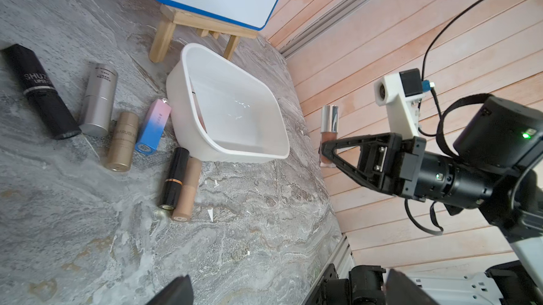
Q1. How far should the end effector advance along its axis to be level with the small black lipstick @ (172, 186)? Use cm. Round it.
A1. 15

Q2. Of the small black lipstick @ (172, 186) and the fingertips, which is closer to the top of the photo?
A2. the small black lipstick @ (172, 186)

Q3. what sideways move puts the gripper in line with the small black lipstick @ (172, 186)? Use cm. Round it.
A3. left by 14

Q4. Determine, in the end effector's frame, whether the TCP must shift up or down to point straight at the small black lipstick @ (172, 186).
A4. down

